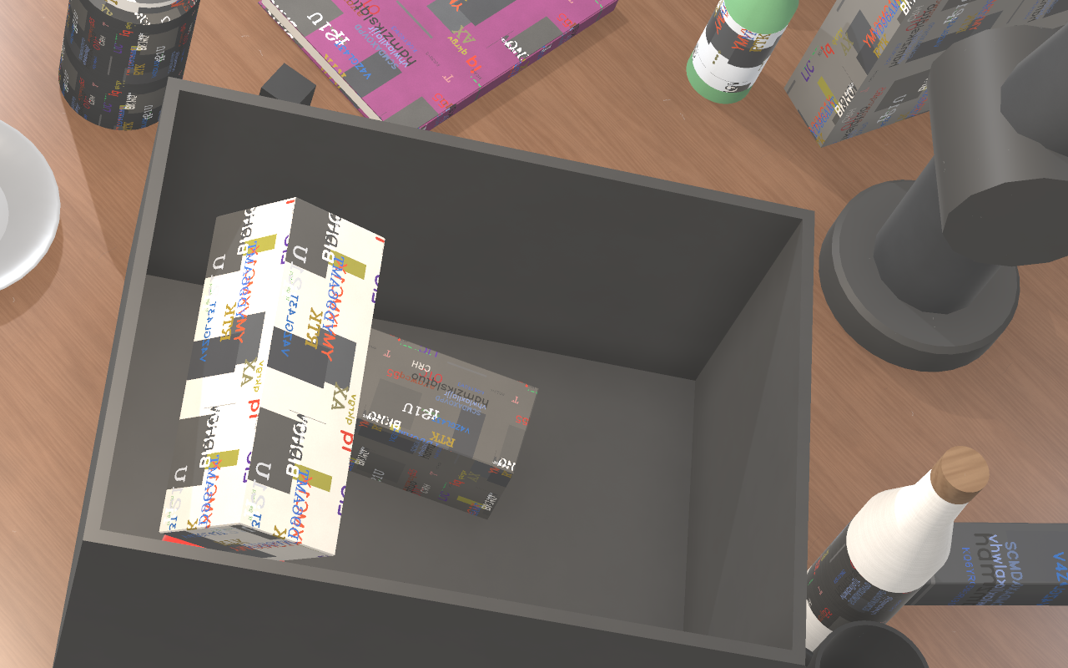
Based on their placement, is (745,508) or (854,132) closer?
(745,508)

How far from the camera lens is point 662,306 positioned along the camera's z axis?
63.27 inches

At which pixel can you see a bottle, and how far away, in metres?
(891,547), 1.488 metres

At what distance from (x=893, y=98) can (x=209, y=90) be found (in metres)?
0.577

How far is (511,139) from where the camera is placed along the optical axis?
1750 mm

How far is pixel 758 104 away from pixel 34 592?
657mm

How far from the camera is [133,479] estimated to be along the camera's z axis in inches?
60.98

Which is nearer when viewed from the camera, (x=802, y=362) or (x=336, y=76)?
(x=802, y=362)

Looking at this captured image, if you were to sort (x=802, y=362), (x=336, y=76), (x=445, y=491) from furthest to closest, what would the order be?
(x=336, y=76) > (x=445, y=491) > (x=802, y=362)

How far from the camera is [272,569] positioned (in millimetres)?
1307

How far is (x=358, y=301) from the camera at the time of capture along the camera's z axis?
1.449 meters

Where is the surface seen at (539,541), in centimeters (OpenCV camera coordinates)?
(0.4, 13.5, 160.0)

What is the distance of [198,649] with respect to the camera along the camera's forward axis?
140.5 centimetres

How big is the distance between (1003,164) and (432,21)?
441 mm

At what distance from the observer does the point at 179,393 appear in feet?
5.202

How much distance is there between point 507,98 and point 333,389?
1.334 feet

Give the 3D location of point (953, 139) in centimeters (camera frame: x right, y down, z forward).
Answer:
(27.1, -12.6, 159.0)

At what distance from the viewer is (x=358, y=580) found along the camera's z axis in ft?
4.320
